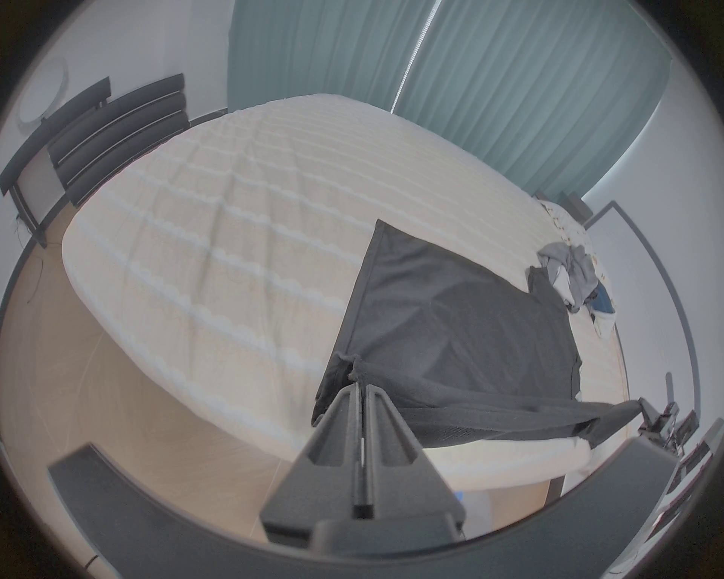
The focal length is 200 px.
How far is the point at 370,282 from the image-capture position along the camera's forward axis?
258 millimetres

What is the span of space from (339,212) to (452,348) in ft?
0.888

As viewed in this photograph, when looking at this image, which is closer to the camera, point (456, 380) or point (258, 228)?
point (456, 380)

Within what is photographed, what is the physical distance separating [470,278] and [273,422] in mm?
345

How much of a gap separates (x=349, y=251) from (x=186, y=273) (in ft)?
0.722

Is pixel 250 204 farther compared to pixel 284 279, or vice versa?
pixel 250 204

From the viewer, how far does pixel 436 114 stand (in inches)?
41.01

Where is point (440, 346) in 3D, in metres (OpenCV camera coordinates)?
(0.103, 0.073, 0.236)

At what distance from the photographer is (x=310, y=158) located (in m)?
0.382

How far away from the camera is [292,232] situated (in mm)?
269

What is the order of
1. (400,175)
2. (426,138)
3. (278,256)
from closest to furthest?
(278,256)
(400,175)
(426,138)

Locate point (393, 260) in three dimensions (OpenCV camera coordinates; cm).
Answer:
(4.9, -4.3, 28.8)

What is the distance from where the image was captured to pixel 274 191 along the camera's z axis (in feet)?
0.979

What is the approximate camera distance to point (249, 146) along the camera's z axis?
35.4cm

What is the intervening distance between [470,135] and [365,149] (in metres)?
1.224

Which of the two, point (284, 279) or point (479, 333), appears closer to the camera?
point (284, 279)

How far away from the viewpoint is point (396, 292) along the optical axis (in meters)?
0.260

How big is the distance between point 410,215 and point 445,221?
0.307ft

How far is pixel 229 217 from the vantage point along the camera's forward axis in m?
0.249

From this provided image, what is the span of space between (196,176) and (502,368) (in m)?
0.626

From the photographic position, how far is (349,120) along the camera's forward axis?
606mm

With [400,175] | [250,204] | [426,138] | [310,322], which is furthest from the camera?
[426,138]

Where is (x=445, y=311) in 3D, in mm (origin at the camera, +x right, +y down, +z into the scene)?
(119, 31, 262)
